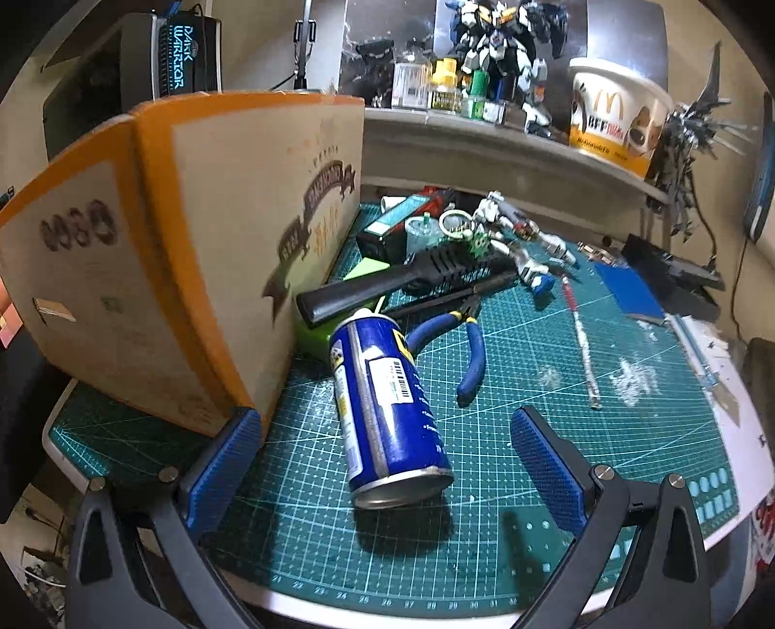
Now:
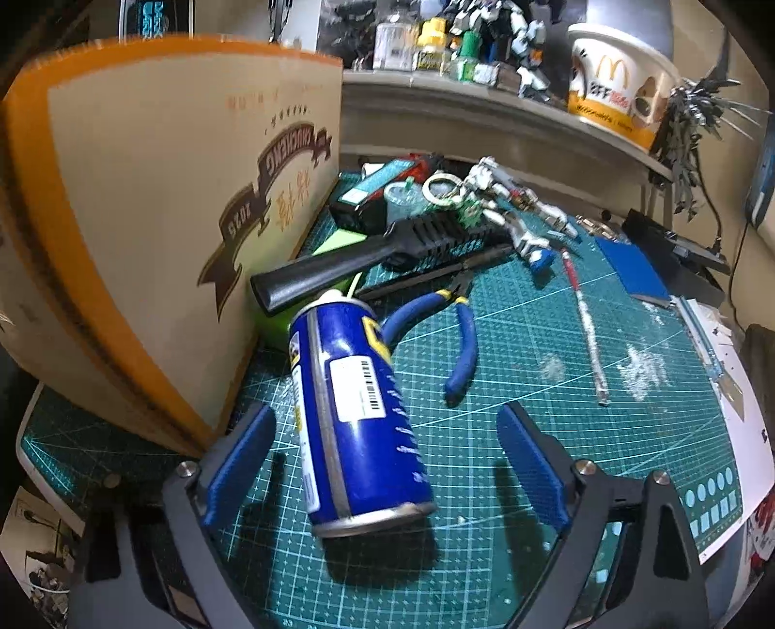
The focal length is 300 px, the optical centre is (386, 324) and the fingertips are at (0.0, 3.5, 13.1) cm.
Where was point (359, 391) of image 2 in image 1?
[393, 383]
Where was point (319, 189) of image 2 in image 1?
[345, 220]
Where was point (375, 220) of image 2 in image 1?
[396, 250]
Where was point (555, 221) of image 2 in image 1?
[556, 249]
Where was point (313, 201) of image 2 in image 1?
[340, 231]
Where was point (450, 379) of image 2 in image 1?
[462, 384]
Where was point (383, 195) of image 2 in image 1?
[404, 228]
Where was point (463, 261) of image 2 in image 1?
[473, 286]
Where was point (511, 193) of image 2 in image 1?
[515, 226]
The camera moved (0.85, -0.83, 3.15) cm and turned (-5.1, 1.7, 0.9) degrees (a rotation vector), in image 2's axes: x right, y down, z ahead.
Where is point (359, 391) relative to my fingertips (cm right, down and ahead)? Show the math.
Match in image 1: (393, 383)
Lens distortion: small
With the camera's turn undone = (393, 383) rotated by (5.1, -1.7, -0.9) degrees = (385, 356)
Parallax in y = 356 - 391 = -35 px
Pixels from centre = 356 - 324 = 32 px
Depth = (focal length · move down - pixels from centre · move ahead) / parallax = (300 · (-0.83) - 32 · 3.15) / (-35) = (-249 - 100.8) / (-35) = -349.8 / (-35) = 10.0 cm
Right of the camera = (x - centre x) · depth / focal length = (359 - 386) · 10.0 / 300 = -0.9 cm
Down from the camera = (y - centre y) · depth / focal length = (391 - 324) · 10.0 / 300 = 2.2 cm
Offset = (right, down, depth) - fingertips = (-0.9, 2.2, 10.0) - (0.0, 3.5, 13.1) = (-0.9, -1.3, -3.1) cm
Between the fingers? no
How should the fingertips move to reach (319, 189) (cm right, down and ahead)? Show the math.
Match in image 1: (345, 220)
Lens distortion: too large to triangulate
Depth by eye ≈ 25.6 cm
Right of the camera ≈ -6.3 cm
Down from the camera ≈ -12.7 cm
Offset = (right, down, depth) - fingertips = (-6.3, -12.7, 25.6) - (0.0, 3.5, 13.1) = (-6.3, -16.2, 12.5) cm
Between the fingers? no
